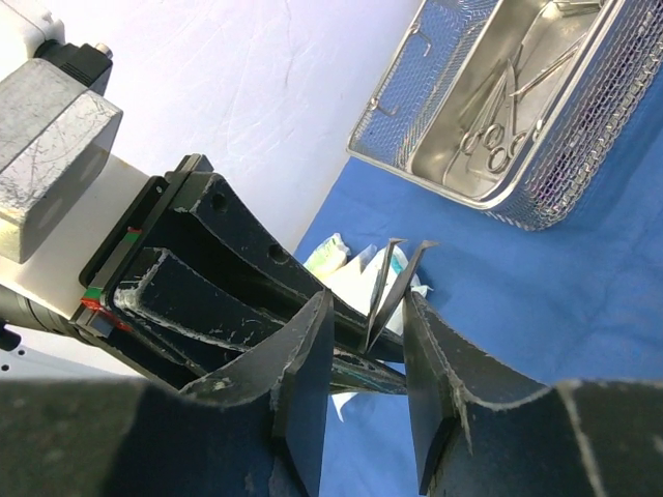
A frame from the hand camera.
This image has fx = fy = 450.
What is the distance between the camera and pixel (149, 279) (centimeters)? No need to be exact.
15 centimeters

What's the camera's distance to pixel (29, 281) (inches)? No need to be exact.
6 inches

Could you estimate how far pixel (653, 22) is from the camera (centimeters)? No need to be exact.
28 centimeters

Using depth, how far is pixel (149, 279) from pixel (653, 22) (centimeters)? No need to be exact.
34 centimeters

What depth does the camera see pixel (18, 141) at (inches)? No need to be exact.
4 inches

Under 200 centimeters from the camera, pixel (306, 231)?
Yes

